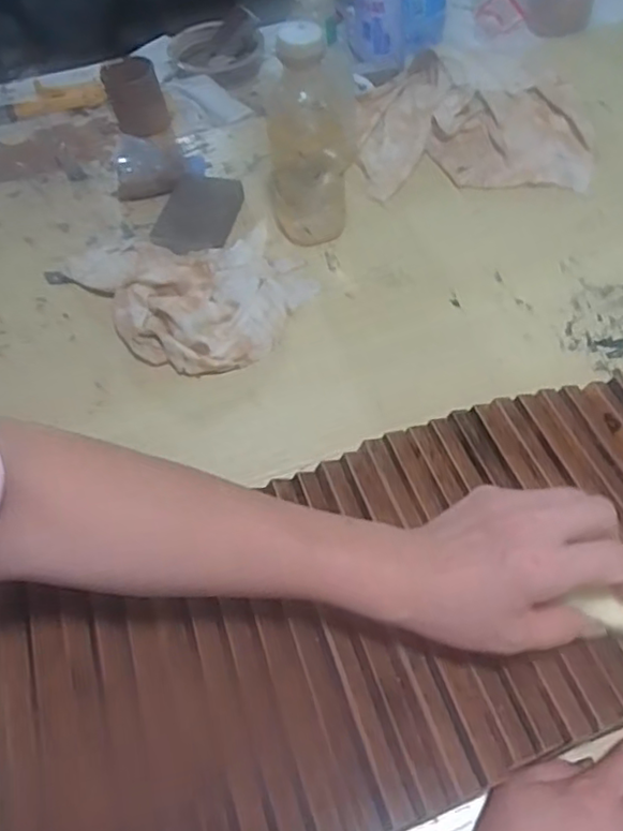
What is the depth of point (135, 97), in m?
0.81
